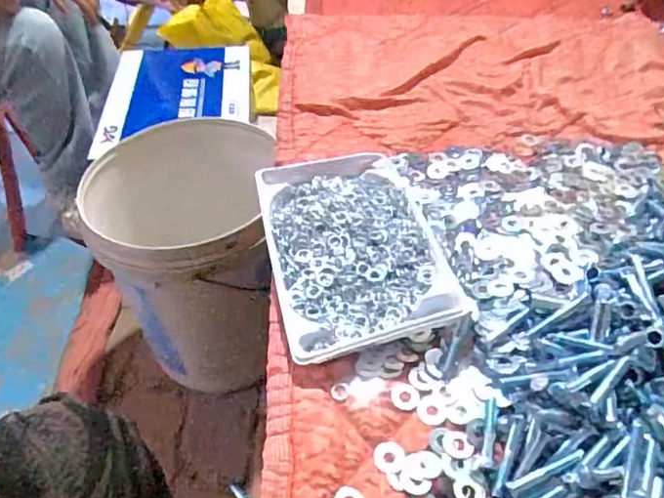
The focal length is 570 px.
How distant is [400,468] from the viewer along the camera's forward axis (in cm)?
42.4

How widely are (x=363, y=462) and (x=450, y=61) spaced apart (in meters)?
0.541

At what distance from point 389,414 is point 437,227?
0.640ft

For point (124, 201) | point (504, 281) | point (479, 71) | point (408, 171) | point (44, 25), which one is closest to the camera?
point (504, 281)

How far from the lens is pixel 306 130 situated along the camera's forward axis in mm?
675

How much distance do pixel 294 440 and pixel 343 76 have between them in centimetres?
47.1

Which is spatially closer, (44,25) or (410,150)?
(410,150)

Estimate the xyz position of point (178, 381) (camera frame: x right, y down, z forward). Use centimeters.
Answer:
(-25.3, 21.7, 94.3)

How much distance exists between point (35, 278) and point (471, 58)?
35.33 inches

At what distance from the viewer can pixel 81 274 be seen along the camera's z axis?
1103 millimetres

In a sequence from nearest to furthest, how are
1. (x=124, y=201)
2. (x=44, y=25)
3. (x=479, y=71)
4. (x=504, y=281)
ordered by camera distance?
(x=504, y=281) → (x=479, y=71) → (x=44, y=25) → (x=124, y=201)

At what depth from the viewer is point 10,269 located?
1.103 metres

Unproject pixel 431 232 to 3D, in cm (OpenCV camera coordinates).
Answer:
(9.5, -1.6, 55.1)

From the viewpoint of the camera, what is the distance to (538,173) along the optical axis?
62.2 centimetres

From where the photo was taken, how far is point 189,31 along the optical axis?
123.3cm

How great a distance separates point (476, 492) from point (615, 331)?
0.161 meters

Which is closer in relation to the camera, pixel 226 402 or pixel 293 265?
pixel 293 265

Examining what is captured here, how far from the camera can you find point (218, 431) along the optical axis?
3.008 feet

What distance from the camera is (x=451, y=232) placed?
1.810 ft

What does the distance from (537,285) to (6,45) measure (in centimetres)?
81.8

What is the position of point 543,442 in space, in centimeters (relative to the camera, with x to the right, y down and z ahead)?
(14.7, 13.5, 40.9)

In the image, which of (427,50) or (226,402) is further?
(226,402)

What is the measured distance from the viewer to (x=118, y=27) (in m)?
1.333
